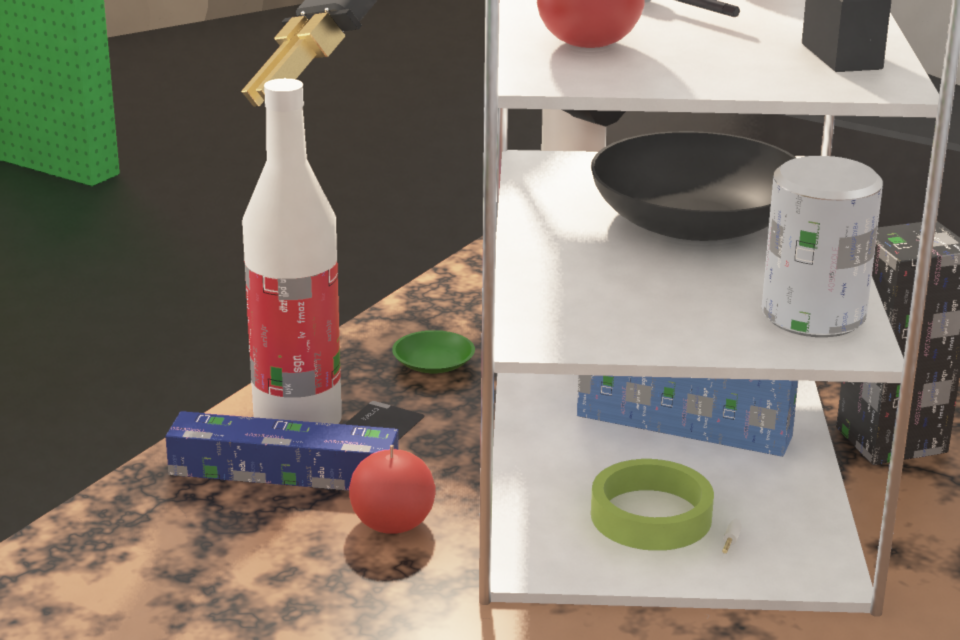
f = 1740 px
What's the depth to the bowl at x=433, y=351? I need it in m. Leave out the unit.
1.61
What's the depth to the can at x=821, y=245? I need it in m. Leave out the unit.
1.18
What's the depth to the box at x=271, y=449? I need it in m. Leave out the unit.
1.40
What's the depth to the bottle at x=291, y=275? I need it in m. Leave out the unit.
1.41
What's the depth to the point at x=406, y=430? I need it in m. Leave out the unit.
1.49
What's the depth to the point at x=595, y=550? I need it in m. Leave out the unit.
1.32
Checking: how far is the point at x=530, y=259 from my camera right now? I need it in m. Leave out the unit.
1.33
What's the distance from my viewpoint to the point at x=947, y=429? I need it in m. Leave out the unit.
1.45
